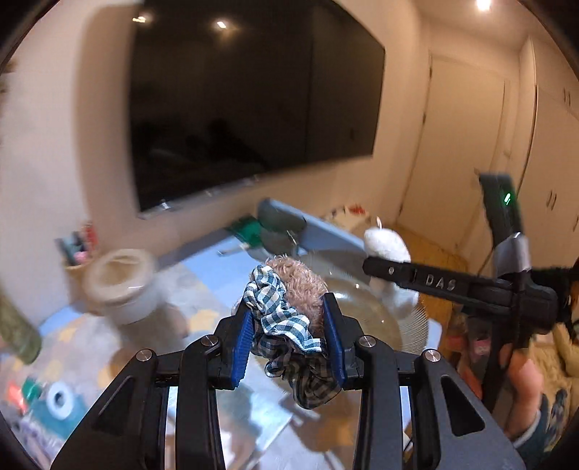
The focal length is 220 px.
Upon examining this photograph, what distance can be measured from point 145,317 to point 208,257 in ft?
1.12

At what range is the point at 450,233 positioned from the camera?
6.768 feet

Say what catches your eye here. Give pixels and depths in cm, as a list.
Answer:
- brown furry plush toy [300,282]: 12.2 cm
- blue-and-white checked cloth [279,311]: 10.7 cm
- cluttered low table [203,253]: 49.3 cm
- white ceramic pot [121,286]: 13.6 cm
- large dark television [253,109]: 37.2 cm

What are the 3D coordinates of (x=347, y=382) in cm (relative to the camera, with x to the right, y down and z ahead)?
(2.1, 4.9, 6.4)

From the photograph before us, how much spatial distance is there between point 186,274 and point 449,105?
2554mm

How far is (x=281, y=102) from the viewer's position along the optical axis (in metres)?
0.41

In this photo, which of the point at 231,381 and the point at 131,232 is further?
the point at 131,232

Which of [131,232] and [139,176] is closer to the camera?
[139,176]

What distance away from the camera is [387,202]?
2085 millimetres

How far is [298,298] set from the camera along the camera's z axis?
11.6 cm

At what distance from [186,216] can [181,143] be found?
0.705 ft

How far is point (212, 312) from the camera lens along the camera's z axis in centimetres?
35.9

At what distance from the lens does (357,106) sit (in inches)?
25.76

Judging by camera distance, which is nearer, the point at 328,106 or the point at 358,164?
the point at 328,106

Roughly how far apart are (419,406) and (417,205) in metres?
2.69

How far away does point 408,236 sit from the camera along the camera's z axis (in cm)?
239.1

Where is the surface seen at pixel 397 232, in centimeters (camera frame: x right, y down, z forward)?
(130.7, -11.2, 240.2)

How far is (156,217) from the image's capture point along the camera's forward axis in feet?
1.37
